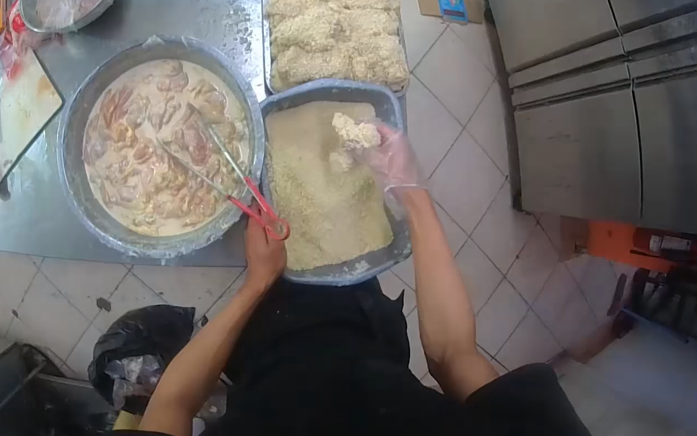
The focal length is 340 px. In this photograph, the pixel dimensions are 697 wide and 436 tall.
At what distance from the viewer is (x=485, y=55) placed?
1588mm

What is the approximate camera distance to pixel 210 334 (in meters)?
0.434

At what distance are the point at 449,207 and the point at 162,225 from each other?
4.363ft

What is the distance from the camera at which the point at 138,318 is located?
123.3 cm

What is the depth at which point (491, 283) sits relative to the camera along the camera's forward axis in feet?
5.783

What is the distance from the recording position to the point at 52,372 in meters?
1.203

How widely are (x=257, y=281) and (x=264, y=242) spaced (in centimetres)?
6.4

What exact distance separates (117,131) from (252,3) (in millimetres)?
382

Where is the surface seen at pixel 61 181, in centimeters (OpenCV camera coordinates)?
(-48.1, -4.7, 42.1)

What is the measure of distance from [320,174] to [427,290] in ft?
0.914

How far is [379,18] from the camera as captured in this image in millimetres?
567

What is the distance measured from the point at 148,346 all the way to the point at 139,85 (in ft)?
3.333

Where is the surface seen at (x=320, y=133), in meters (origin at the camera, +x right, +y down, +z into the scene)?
(-0.051, -0.157, 0.620)

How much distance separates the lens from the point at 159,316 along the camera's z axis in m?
1.270

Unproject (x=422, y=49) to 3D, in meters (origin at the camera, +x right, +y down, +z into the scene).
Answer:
(0.393, -0.813, 1.508)

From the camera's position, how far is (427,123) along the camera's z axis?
1.551 meters

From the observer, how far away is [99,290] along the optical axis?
4.057ft

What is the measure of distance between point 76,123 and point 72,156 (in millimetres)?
62
